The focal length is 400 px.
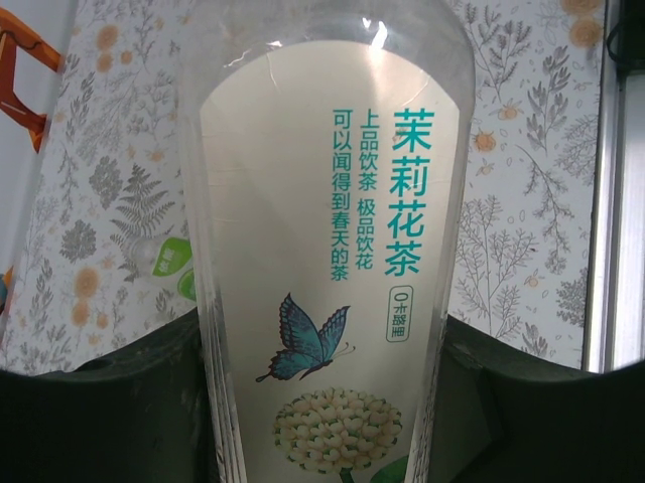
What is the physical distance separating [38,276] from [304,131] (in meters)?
0.625

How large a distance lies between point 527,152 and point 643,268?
14.5 centimetres

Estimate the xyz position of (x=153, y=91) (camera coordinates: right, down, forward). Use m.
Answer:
(-0.226, -0.207, 0.536)

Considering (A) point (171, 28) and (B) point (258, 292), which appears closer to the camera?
(B) point (258, 292)

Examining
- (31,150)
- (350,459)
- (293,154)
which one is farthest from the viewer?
(31,150)

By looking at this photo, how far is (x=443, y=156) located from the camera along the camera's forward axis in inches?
2.65

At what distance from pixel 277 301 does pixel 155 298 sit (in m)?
0.459

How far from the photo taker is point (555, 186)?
0.376 meters

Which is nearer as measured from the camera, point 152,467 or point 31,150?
point 152,467

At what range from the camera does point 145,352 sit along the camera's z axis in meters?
0.081

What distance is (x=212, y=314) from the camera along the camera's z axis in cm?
8.3

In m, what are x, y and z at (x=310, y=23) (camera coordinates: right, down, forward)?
(-0.001, -0.035, 0.062)

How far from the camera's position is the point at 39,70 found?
1.984 ft

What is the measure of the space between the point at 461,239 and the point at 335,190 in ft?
1.164

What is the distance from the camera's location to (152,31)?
553mm

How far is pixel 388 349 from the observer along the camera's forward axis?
80 millimetres

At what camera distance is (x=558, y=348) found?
0.356m

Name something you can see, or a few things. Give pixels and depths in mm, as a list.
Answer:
- labelled bottle (323, 253): 72 mm
